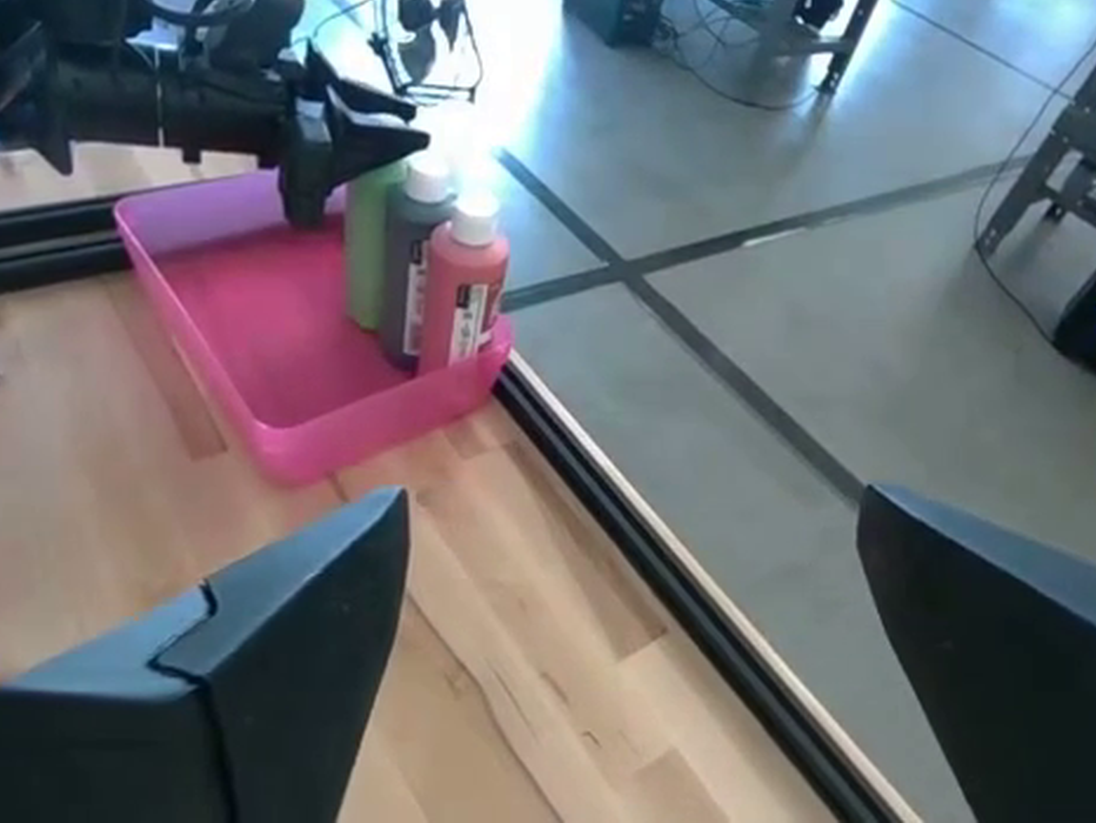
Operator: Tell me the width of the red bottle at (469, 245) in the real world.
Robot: ~47 mm
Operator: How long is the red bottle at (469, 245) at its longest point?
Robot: ~111 mm
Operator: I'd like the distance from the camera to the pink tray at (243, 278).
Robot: ~603 mm
